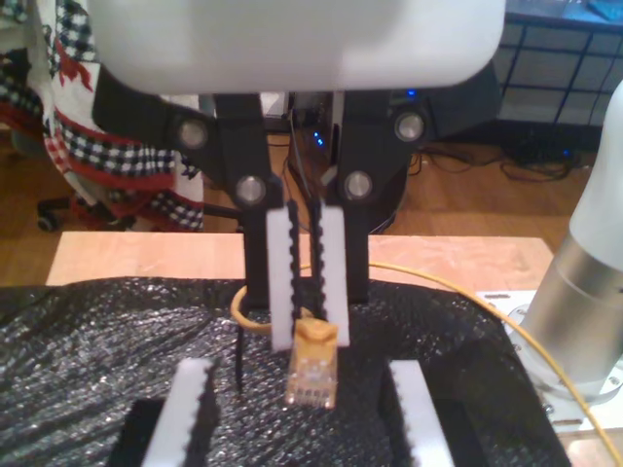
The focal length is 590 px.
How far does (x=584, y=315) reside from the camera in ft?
1.694

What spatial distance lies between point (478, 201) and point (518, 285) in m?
1.542

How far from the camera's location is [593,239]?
48.3 cm

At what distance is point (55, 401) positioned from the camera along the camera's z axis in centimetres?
42.3

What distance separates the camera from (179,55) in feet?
0.341

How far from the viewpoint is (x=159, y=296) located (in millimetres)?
508

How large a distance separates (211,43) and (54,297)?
44.6cm

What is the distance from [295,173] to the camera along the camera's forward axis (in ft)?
6.883

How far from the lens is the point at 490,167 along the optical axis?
7.796ft

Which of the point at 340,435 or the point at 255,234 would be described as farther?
the point at 340,435

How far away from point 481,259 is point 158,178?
0.647 metres

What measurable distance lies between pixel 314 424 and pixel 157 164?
0.771 meters

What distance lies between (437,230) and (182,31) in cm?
196.9

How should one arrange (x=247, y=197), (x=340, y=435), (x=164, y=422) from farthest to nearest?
(x=340, y=435) > (x=247, y=197) > (x=164, y=422)

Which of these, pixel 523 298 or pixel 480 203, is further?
pixel 480 203

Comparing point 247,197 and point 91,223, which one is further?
point 91,223

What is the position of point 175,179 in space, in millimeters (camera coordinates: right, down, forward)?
(-272, -116, 1180)

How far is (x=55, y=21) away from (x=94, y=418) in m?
0.718

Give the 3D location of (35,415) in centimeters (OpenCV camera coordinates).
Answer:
(-19.1, 12.3, 41.3)

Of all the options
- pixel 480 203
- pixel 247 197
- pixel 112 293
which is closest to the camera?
pixel 247 197

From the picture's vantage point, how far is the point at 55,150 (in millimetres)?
1107

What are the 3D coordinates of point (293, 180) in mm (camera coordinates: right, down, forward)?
(-69, -206, 2124)

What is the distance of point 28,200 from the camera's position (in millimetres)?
1901
